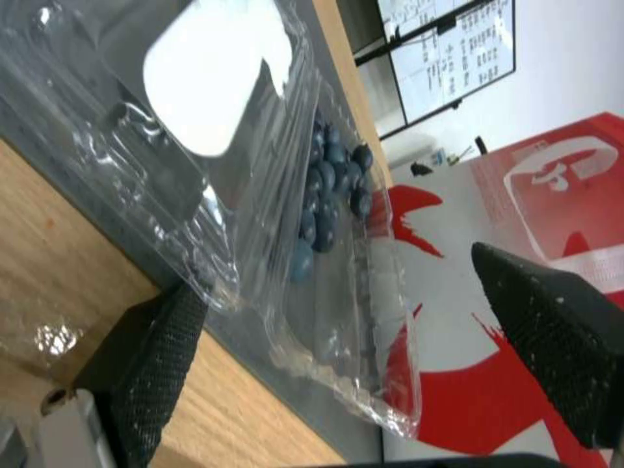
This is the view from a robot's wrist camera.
Length of the straight line joining the lid located at [208, 78] and the berries located at [328, 189] (cm)? Number only.

11.8

depth of the berries located at [328, 189]
[cm] Number only.

22.3

Nearer to camera: the lid located at [208, 78], or point [478, 381]?

lid located at [208, 78]

Which has the larger depth value, point [254, 27] or point [151, 383]?

point [254, 27]

whats closer to the camera point [85, 262] or point [482, 425]

point [85, 262]

